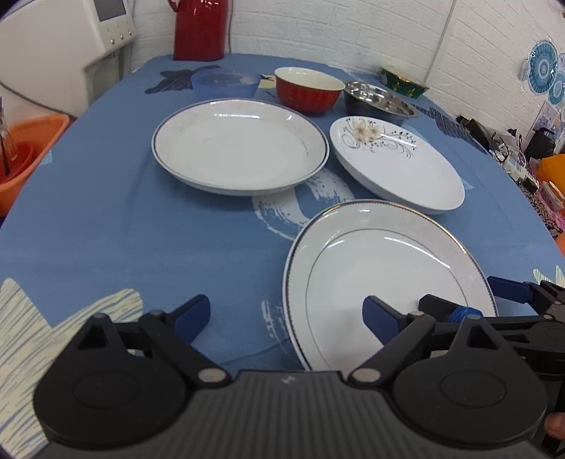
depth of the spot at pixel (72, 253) around 153 mm
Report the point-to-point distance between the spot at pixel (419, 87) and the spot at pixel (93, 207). around 789 mm
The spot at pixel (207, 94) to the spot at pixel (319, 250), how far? around 272 mm
